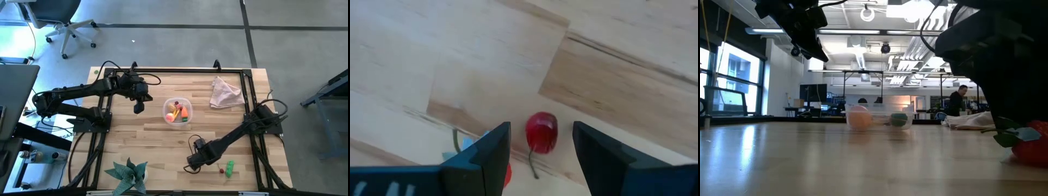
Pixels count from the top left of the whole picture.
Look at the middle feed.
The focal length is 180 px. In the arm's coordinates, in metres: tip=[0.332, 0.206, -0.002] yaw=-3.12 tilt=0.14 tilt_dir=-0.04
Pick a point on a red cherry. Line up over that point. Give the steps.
Red cherry: pixel (541, 131)
Going straight down, the gripper lands at: (543, 129)
Offset right in the picture ≈ -0.001 m
Offset up in the picture ≈ 0.005 m
Picture right, in the arm's axes = (cos(yaw), sin(yaw)) = (cos(-3.12), sin(-3.12)) = (-1.000, -0.022)
Picture up, in the arm's axes = (-sin(yaw), cos(yaw)) = (0.022, -1.000)
Move = offset right × picture right + offset up × picture up = -0.001 × (-1.000, -0.022) + 0.005 × (0.022, -1.000) = (0.001, -0.005) m
Goal = tip + move = (0.332, 0.206) + (0.001, -0.005) = (0.333, 0.201) m
Distance to move = √(0.001² + (-0.005)²) = 0.005 m
Already lined up (within 0.02 m)? 0.005 < 0.02, so yes
